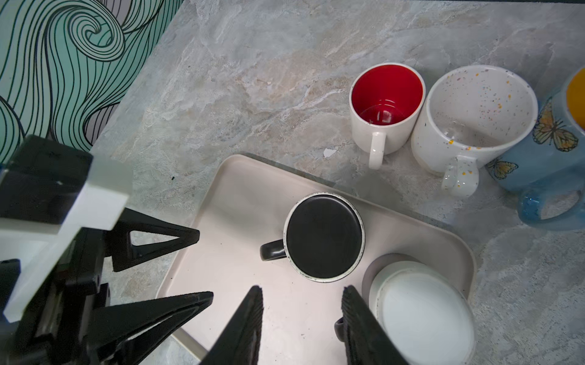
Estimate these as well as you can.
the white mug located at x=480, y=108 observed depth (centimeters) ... 24
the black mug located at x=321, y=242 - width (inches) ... 3
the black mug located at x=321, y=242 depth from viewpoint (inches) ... 8
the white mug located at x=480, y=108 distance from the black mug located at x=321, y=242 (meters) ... 0.24
